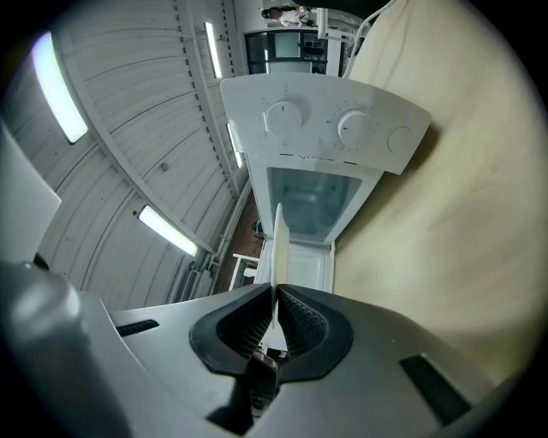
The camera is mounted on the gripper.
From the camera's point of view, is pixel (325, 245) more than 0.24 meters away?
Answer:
Yes
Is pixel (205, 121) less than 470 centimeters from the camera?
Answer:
Yes
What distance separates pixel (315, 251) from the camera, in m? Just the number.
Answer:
0.45
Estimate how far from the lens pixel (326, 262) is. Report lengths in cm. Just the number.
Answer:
44
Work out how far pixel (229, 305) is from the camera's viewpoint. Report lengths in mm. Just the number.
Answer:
64
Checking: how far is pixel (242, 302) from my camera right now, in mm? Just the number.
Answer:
69
